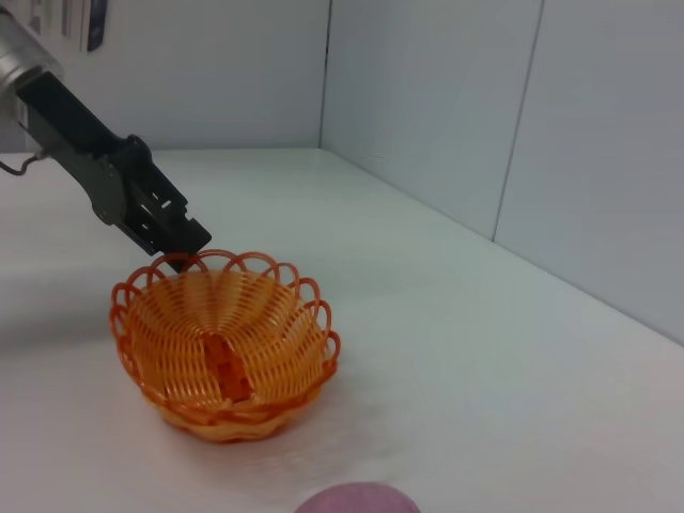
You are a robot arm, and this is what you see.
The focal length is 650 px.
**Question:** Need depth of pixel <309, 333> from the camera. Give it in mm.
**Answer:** Estimated at 393 mm.

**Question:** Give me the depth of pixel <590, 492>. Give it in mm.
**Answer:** Estimated at 333 mm.

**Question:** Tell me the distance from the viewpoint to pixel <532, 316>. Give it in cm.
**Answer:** Roughly 51.4 cm from the viewpoint.

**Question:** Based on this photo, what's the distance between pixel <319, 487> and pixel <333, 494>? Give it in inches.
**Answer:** Straight line: 2.5 in.

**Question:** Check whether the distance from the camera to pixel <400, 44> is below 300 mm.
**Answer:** no

